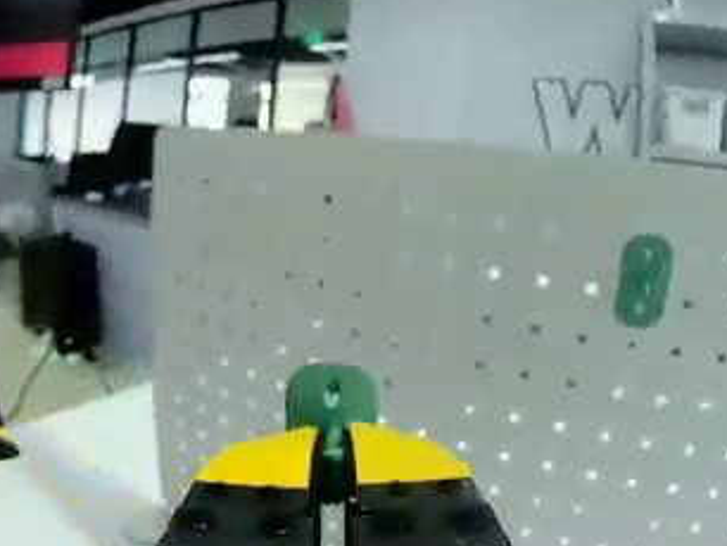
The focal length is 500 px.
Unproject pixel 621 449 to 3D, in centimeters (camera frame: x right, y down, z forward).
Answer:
(13.8, 10.0, 23.5)

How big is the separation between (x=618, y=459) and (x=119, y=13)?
230.33 inches

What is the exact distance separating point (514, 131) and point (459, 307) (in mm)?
2608

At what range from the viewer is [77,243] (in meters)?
2.287

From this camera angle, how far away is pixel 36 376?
2103 mm

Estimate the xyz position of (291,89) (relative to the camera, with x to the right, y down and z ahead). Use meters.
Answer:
(-0.582, -1.480, 3.849)

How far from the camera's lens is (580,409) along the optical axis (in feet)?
0.797

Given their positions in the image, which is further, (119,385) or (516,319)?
(119,385)

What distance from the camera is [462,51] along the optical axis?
2505mm

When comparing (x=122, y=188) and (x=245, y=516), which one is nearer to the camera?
(x=245, y=516)

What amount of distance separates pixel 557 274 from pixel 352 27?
2911mm

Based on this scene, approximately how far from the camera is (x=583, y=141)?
96.48 inches

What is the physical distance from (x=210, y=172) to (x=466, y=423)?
237mm

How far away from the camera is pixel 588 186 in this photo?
22.4 centimetres

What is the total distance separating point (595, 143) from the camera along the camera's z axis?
7.928ft

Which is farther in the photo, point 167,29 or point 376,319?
point 167,29

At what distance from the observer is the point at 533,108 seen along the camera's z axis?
255.3 cm
